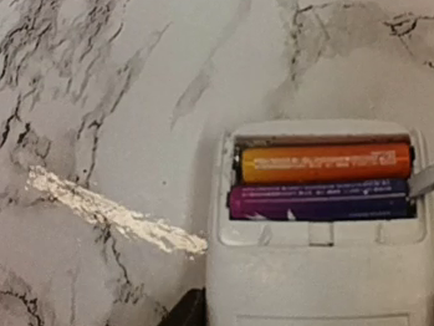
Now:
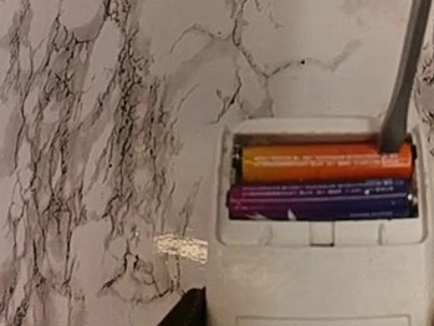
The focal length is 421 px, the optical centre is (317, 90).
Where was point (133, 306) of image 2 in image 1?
[1, 208]
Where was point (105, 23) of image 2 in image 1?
out of view
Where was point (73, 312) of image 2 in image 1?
out of view
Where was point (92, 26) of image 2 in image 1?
out of view
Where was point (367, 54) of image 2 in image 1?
out of view
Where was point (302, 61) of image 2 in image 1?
out of view
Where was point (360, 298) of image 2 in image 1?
moved
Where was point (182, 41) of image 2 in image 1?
out of view
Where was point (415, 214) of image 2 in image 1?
on the gripper
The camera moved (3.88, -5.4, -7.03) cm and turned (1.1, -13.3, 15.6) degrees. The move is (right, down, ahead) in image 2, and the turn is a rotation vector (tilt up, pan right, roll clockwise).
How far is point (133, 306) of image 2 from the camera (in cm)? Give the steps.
In image 1: (1, 208)
Lens distortion: too large to triangulate
Depth by eye ≈ 18.1 cm
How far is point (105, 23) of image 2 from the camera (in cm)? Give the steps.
In image 1: out of view, so can't triangulate
Depth by eye ≈ 27.0 cm
